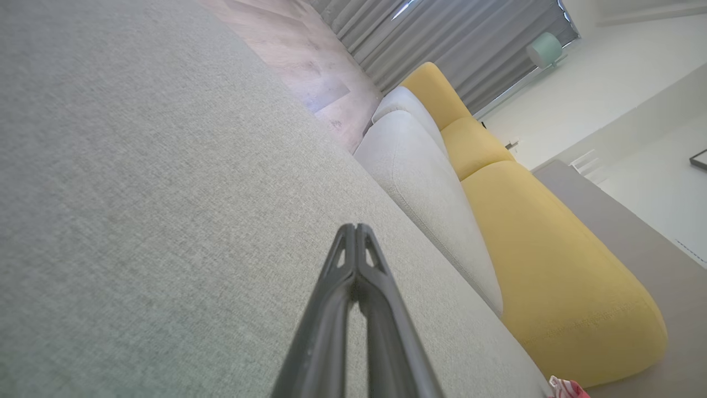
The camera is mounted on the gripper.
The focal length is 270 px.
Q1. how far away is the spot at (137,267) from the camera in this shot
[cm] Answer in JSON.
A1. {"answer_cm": 12.0}

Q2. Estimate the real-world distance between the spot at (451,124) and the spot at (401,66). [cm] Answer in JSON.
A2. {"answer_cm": 121.4}

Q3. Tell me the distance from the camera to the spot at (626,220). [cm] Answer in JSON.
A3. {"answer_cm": 109.3}

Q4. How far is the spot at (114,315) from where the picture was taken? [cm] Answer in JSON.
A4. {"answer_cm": 10.6}

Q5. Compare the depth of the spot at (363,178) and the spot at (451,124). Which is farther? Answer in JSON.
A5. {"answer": "spot at (451,124)"}

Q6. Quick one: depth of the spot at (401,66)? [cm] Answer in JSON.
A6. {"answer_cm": 328.7}

